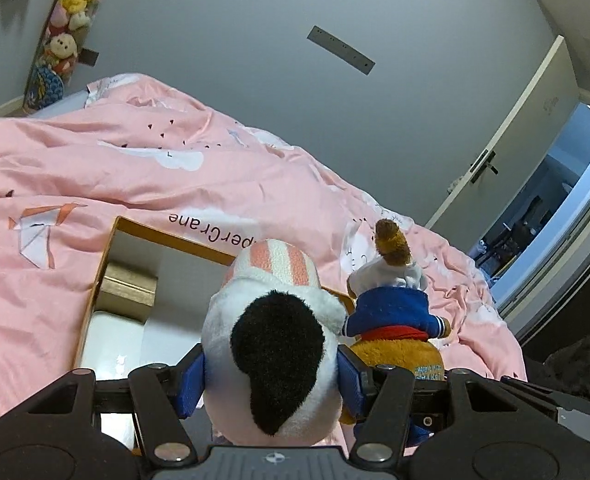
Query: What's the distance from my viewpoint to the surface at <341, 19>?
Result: ~1715 millimeters
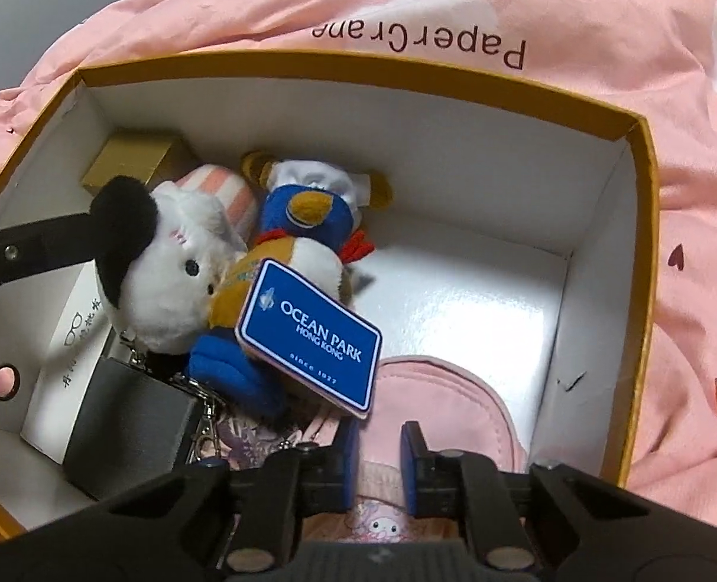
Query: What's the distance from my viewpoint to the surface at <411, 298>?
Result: ~237 millimeters
